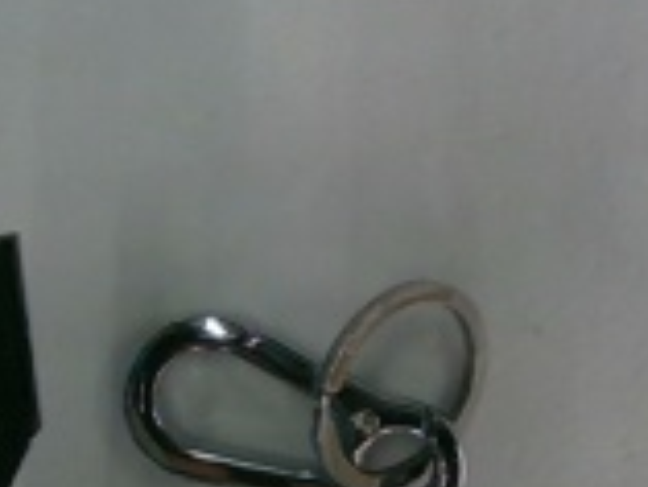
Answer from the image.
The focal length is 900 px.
the white foam mat @ (592, 14) distance to camera: 14 cm.
the spot at pixel (96, 476) depth from viewpoint: 13 cm.
the spot at pixel (361, 179) observed depth: 13 cm.
the spot at pixel (559, 72) range from camera: 14 cm.
distance from camera to the spot at pixel (637, 204): 14 cm.
the spot at pixel (212, 319) depth from viewpoint: 13 cm.
